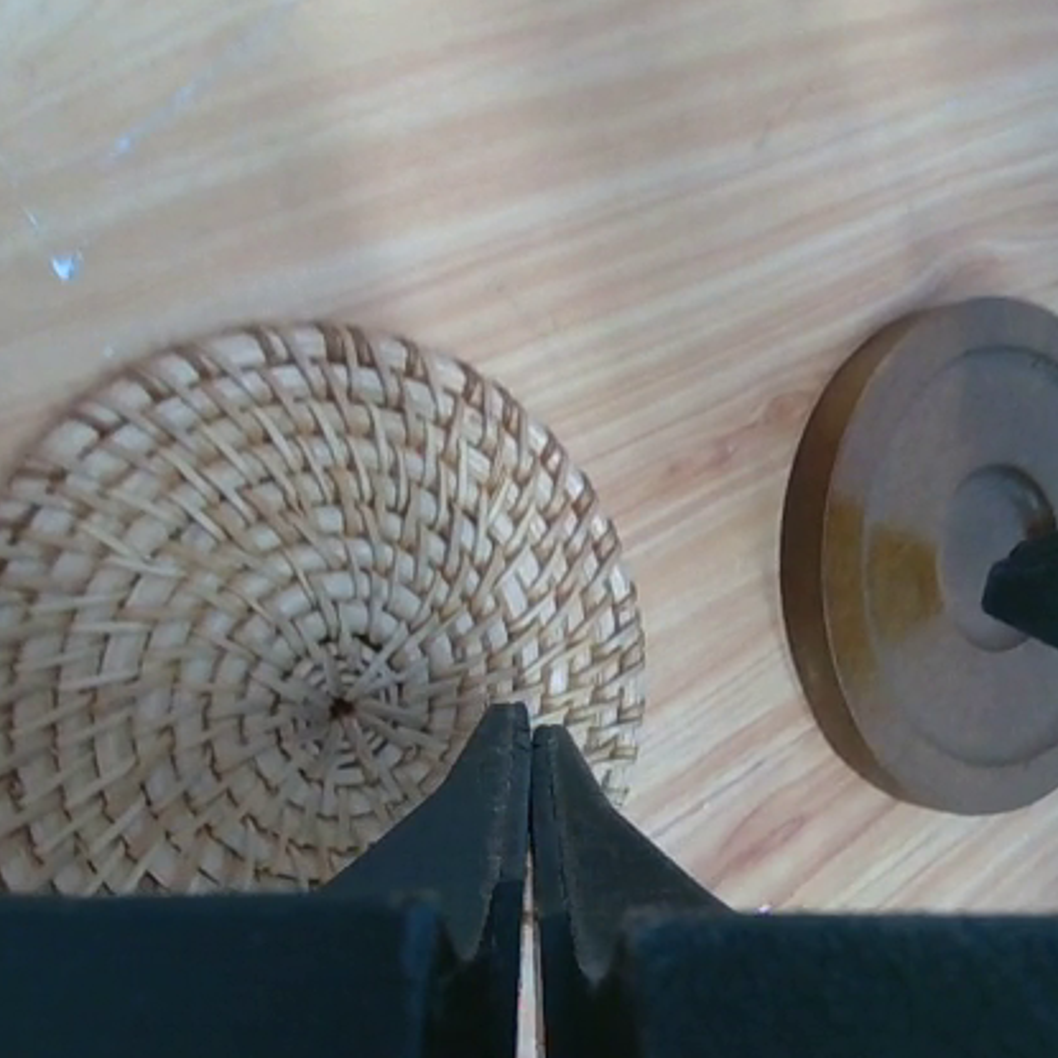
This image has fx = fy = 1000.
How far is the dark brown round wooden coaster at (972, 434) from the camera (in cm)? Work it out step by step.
Real size ≈ 10.5 cm
Edges: (928, 803), (991, 299)
Apparent size = √((991 - 928)² + (803 - 299)²) = 508 px
Distance from the camera = focal length × real size / apparent size = 1000 × 10.5 / 508 = 20.7 cm
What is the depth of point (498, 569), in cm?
16.1
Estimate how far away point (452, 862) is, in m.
0.088
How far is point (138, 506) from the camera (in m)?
0.135
